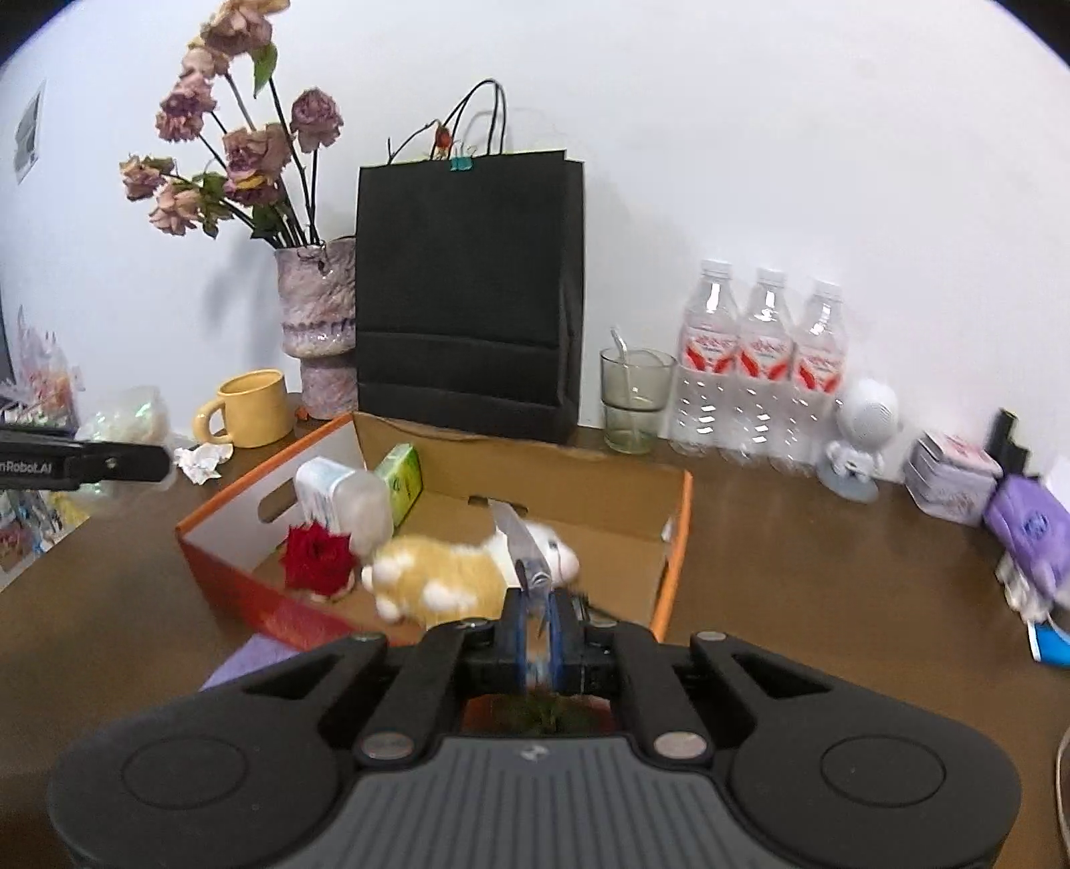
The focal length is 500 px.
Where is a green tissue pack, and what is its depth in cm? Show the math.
Position in the image: (402, 478)
Edges: (391, 449), (412, 507)
Span in the image = √((412 - 391)² + (507 - 449)²) = 62 px
Actual span ≈ 5.7 cm
Distance = focal length · actual span / span in the image = 500 · 5.7 / 62 = 46.0 cm
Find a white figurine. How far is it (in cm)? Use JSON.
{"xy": [860, 435], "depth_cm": 46.9}
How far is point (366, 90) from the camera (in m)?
0.499
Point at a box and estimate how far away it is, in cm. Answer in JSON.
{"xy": [676, 535], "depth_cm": 31.2}
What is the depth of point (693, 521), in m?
0.452
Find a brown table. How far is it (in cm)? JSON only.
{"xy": [836, 582], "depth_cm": 37.0}
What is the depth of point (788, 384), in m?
0.489
